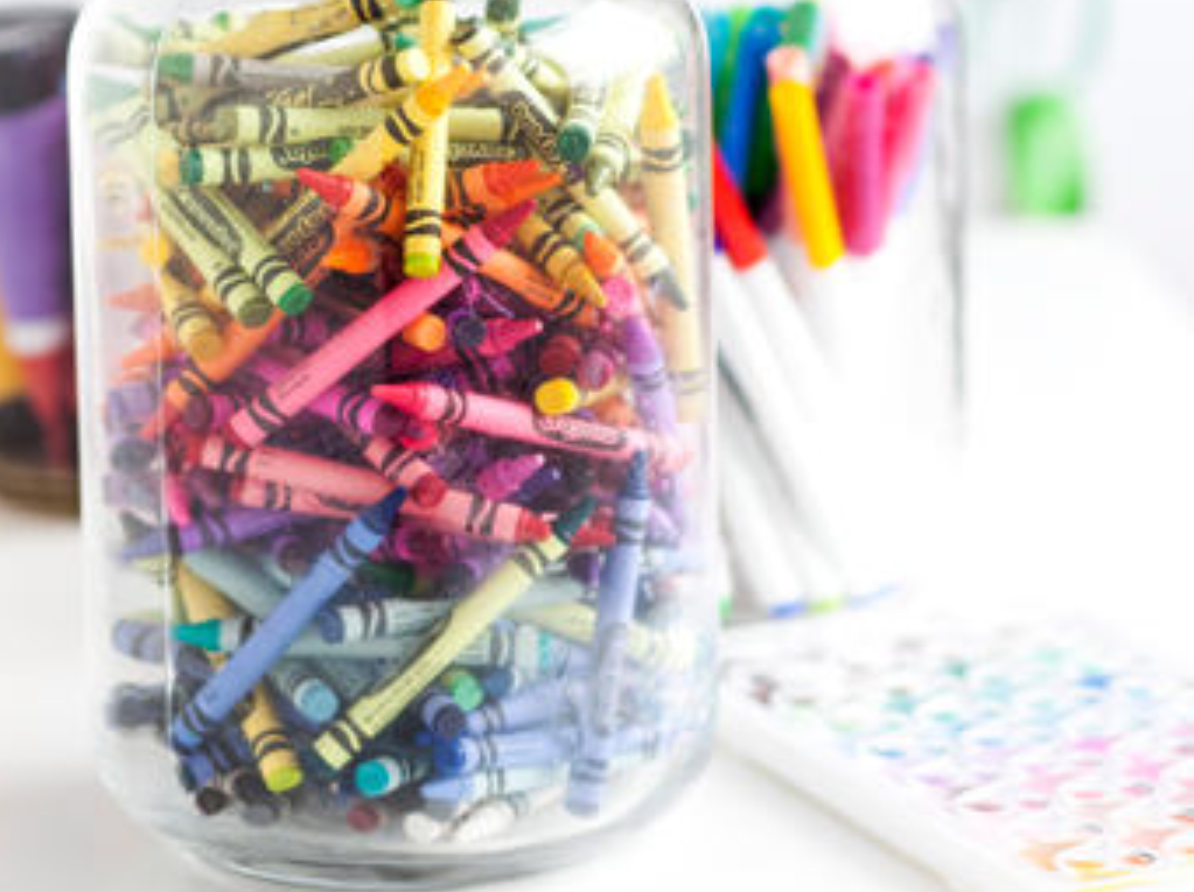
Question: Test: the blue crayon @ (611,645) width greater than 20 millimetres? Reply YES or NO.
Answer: NO

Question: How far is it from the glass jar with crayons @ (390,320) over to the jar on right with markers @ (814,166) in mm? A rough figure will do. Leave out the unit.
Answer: 202

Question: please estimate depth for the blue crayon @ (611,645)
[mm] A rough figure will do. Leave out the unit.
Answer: 818

